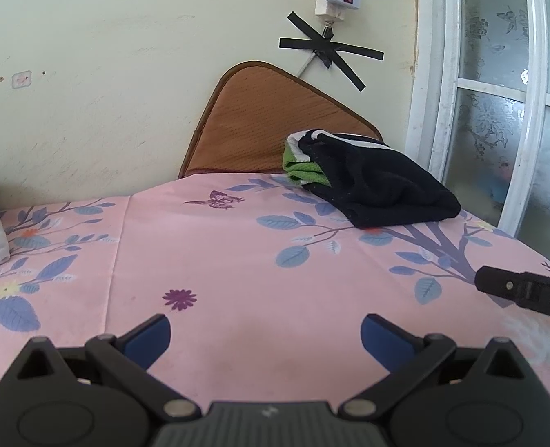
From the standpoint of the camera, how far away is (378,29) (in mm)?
501

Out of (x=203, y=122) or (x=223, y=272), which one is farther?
(x=203, y=122)

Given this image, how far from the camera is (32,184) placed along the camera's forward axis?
0.356 metres

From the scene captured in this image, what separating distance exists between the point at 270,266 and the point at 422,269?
14.6 centimetres

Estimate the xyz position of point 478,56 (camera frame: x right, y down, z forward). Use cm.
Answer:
(42.7, -35.5, 46.2)

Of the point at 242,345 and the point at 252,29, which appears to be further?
the point at 252,29

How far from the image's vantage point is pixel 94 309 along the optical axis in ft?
0.625

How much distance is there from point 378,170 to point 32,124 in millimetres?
492

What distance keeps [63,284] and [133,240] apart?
0.300ft

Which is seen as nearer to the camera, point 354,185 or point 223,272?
point 223,272

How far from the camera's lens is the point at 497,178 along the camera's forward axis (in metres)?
0.490

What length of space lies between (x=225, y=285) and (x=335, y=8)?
1.555 feet

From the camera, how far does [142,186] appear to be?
1.441ft

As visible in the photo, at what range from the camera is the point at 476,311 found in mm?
210

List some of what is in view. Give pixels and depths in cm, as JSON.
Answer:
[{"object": "bed", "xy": [245, 260], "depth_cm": 26.5}]

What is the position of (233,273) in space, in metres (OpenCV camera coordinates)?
(-0.034, 0.041, 0.247)

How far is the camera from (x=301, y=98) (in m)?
0.479

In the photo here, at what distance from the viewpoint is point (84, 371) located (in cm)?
7.5
